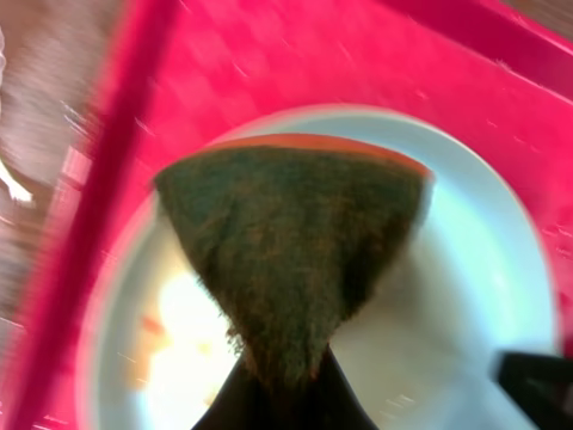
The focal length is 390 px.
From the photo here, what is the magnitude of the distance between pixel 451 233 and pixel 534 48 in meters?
0.093

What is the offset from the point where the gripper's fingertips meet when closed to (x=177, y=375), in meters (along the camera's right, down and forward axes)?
(-0.040, 0.026, 0.049)

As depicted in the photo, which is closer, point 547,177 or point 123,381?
point 123,381

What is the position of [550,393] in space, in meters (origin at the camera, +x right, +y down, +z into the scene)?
(0.109, 0.073, 0.156)

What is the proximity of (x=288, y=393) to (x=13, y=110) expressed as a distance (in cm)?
13.3

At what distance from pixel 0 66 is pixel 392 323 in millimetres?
174

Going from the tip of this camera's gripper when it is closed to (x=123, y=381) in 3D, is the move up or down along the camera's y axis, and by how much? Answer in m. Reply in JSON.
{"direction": "down", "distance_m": 0.026}

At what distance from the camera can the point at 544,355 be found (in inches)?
6.33

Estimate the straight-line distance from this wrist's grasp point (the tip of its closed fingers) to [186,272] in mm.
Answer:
62

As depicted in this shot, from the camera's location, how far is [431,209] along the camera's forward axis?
0.534 ft

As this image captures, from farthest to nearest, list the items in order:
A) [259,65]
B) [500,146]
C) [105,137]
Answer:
[500,146], [259,65], [105,137]

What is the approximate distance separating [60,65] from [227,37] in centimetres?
6.0

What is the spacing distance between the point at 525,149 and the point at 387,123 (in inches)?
3.21

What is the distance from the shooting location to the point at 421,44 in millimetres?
168

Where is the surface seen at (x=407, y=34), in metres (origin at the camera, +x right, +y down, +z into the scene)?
(0.052, -0.078, 0.166)

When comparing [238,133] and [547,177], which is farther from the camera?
[547,177]

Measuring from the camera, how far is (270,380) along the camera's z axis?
0.068 meters

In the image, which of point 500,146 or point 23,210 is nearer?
point 23,210

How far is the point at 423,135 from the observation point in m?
0.153

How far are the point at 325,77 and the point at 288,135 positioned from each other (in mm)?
30

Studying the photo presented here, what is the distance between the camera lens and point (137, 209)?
0.140 m

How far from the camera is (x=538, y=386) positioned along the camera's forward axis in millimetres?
159

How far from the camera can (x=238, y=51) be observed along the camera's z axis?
5.84 inches

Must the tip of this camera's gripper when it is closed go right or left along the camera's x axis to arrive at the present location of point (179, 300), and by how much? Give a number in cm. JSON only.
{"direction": "left", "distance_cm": 3.9}

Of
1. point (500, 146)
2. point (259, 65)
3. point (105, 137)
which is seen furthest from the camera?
point (500, 146)

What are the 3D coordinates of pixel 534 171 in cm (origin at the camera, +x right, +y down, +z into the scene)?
(11.9, -2.1, 18.5)

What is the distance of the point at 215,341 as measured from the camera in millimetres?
147
